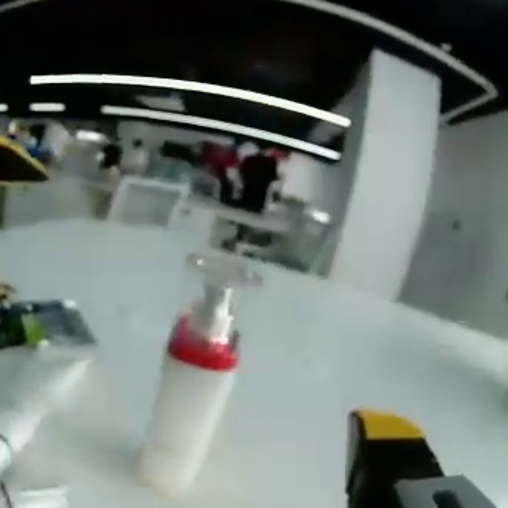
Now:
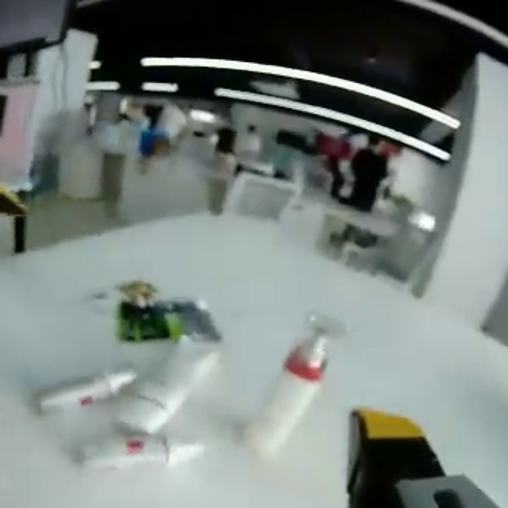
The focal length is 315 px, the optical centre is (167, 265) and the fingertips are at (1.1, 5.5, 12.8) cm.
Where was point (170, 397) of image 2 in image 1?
[18, 424]
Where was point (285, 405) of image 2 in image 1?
[188, 414]
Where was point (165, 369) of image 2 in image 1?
[13, 385]
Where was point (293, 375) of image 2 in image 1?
[189, 364]
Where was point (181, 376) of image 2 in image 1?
[35, 394]
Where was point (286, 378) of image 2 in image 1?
[175, 372]
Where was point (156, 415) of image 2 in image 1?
out of view
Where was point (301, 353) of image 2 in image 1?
[192, 326]
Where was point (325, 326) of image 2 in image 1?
[224, 276]
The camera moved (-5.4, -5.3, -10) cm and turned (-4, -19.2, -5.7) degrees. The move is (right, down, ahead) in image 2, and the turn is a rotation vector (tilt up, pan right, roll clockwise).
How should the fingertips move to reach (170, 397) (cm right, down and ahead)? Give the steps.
Match in image 1: (18, 424)
Lens distortion: too large to triangulate
Depth by eye ~ 32.5 cm
Right of the camera ~ 0.3 cm
Down from the camera ~ 14.5 cm
Offset = (right, down, depth) - fingertips = (0.3, 14.5, 32.5) - (1.1, 5.5, 12.8) = (-0.8, 9.0, 19.7) cm
Is that point where the fingertips would close? no
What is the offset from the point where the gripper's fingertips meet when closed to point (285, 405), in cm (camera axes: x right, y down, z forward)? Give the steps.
Match in image 1: (188, 414)
Lens distortion: too large to triangulate
Depth by eye ~ 26.0 cm
Right of the camera ~ 11.0 cm
Down from the camera ~ 13.0 cm
Offset = (right, down, depth) - fingertips = (11.0, 13.0, 26.0) - (1.1, 5.5, 12.8) = (9.9, 7.5, 13.2) cm
Is that point where the fingertips would close? no
